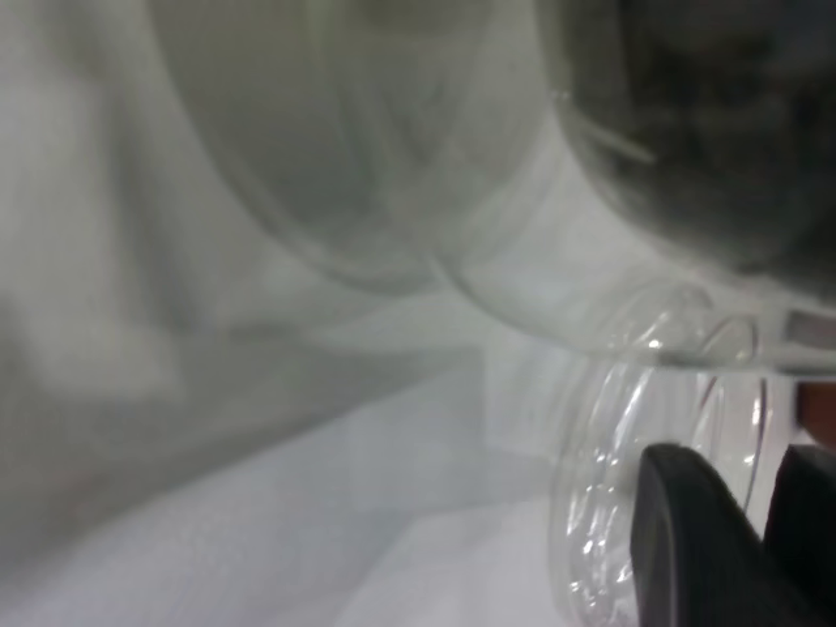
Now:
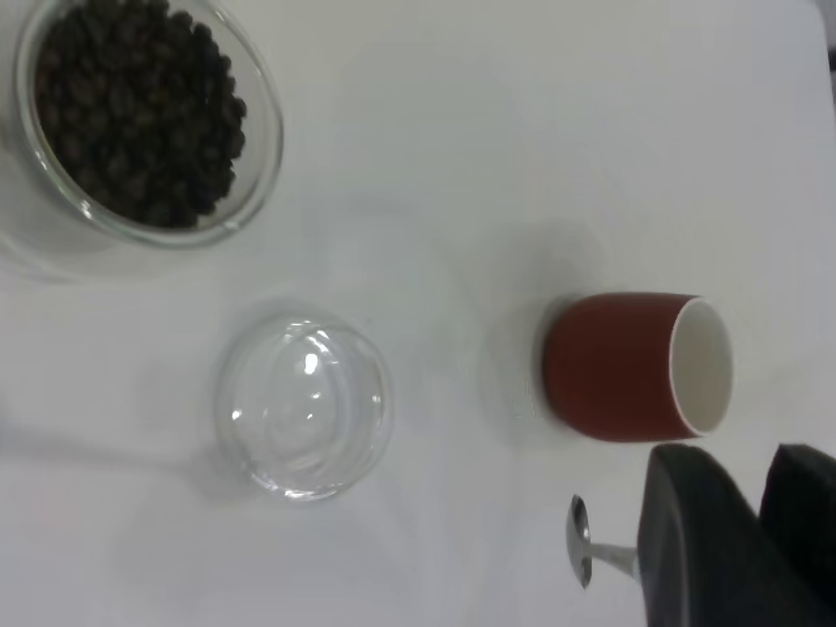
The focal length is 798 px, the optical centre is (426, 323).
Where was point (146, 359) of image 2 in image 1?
[492, 412]
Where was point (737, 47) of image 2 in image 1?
out of view
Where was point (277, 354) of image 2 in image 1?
[627, 374]
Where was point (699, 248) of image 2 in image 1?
out of view
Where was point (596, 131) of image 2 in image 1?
out of view
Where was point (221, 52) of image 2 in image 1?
out of view
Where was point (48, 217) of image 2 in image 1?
[399, 87]
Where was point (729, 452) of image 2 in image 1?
out of view
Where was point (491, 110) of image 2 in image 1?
out of view
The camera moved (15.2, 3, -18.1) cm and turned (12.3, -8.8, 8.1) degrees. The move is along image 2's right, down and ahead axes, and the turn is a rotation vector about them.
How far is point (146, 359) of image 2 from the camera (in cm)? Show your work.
Same point in image 1: (492, 412)
Lens distortion: small
With the camera's turn undone = (492, 412) rotated by (-12.3, 8.8, -8.1) degrees = (650, 577)
Disparity in x = 650 - 146 = 504 px
Pixels from centre = 650 - 426 = 224 px
Depth = (focal length * move right - pixels from centre * move ahead) / disparity = (798 * 15.2 - 224 * (-18.1)) / 504 = (12129.6 - (-4054.4)) / 504 = 16184 / 504 = 32.1 cm
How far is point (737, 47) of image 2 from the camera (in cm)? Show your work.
Same point in image 1: out of view, so can't triangulate
Estimated depth ~ 72.4 cm
